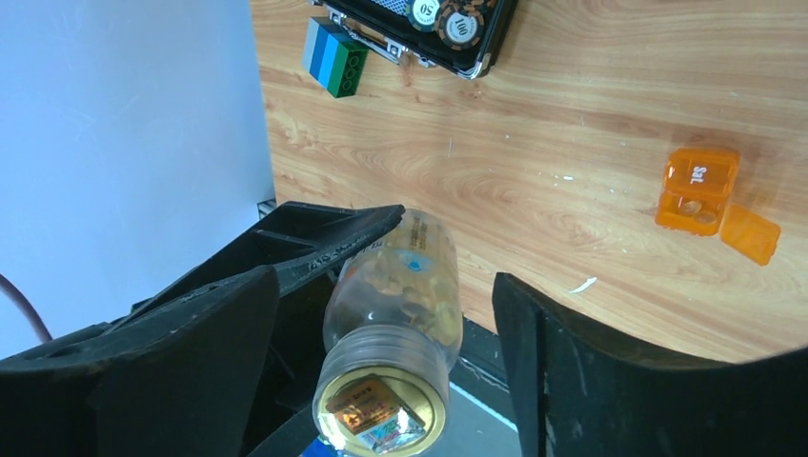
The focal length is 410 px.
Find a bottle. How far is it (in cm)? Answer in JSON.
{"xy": [393, 316], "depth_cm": 12.7}
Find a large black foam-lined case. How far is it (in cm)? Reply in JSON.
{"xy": [374, 21], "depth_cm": 40.9}
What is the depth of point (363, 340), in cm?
11.8
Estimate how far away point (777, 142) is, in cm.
26.3
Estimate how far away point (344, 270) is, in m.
0.160
